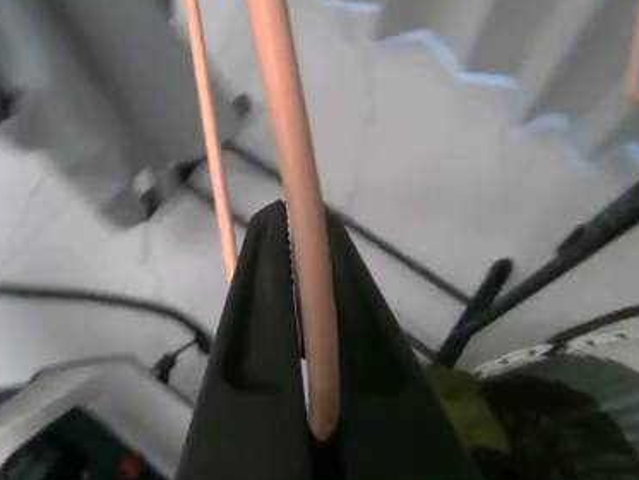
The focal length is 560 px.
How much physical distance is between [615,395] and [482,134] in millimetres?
666

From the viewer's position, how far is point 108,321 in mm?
1125

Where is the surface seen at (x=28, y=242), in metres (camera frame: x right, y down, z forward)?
(-0.659, 0.006, 1.176)

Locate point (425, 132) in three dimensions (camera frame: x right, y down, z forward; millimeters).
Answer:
(249, -259, 1373)

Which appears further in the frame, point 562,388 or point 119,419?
point 562,388

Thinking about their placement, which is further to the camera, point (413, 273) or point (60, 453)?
point (413, 273)

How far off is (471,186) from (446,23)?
40.9 centimetres

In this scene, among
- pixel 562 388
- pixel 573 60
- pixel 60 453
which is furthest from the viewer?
pixel 573 60

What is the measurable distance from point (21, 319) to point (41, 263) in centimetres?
13.4

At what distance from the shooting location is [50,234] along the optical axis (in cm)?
119.5

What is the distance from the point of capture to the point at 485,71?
1.41 meters

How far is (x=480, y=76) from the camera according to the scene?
1.43 meters

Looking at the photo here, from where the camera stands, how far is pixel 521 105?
1.38 meters

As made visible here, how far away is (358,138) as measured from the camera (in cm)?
135.7

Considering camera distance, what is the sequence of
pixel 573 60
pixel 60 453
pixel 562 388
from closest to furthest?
pixel 60 453, pixel 562 388, pixel 573 60

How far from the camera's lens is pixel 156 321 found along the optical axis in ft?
3.75

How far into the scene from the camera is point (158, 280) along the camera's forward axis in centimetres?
118.5

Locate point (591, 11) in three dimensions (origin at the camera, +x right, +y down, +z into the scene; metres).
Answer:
(0.507, -0.431, 1.103)

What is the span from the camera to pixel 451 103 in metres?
1.41

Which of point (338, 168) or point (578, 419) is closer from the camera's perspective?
point (578, 419)

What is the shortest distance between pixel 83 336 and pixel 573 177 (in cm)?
115.2

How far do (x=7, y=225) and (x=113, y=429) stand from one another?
61.3cm

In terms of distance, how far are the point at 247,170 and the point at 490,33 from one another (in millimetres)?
635
